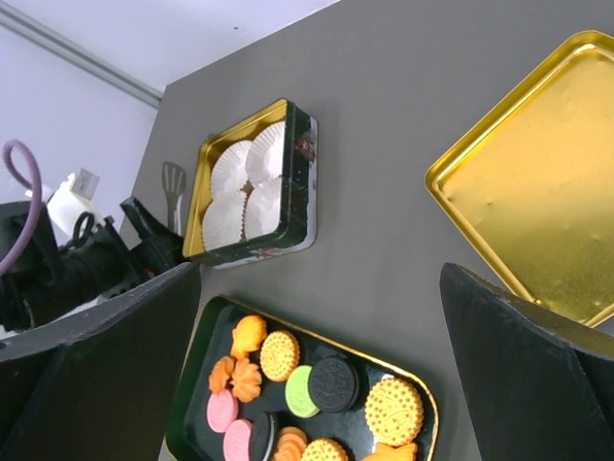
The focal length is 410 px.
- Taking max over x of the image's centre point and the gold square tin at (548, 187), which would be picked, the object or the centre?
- The object.
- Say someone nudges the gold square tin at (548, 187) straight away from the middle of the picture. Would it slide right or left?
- Right.
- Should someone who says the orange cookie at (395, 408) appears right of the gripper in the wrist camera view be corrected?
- No.
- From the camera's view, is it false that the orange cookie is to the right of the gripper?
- No.
